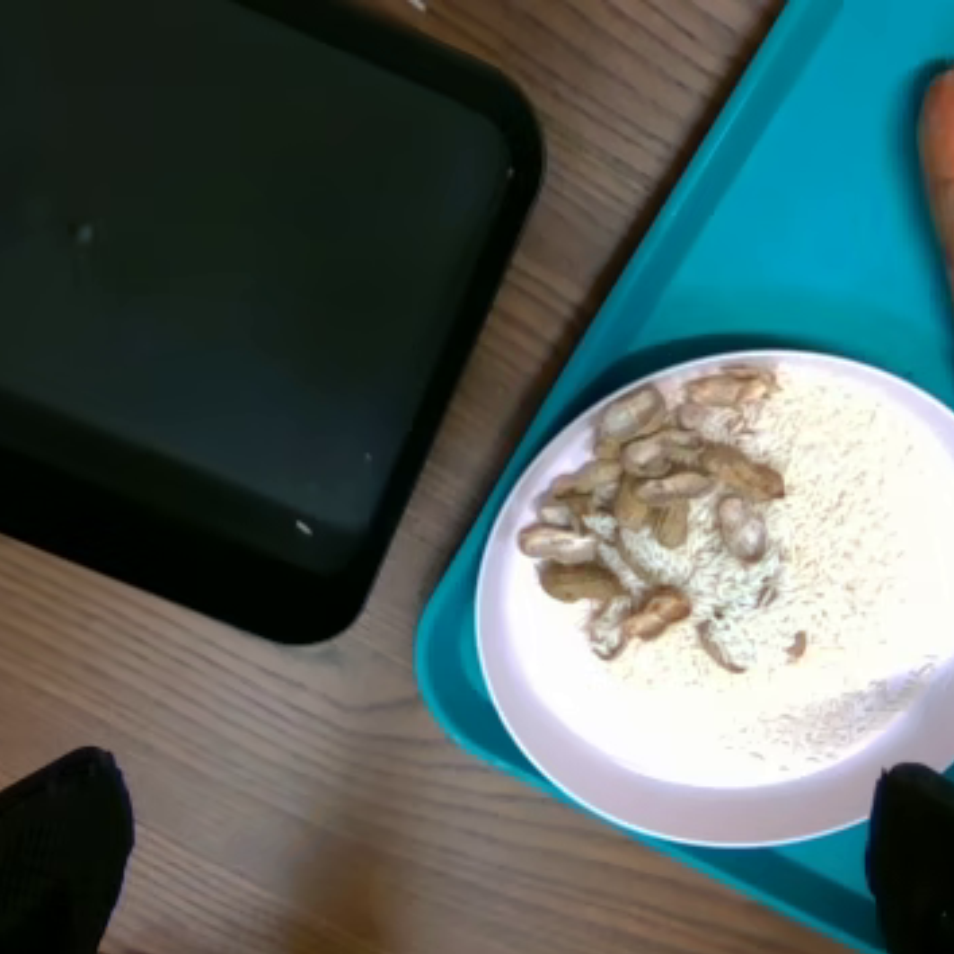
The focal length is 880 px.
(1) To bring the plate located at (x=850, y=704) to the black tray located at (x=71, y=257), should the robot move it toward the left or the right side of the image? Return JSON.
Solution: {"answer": "left"}
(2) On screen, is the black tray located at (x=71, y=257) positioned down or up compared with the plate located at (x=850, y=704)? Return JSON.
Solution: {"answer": "up"}
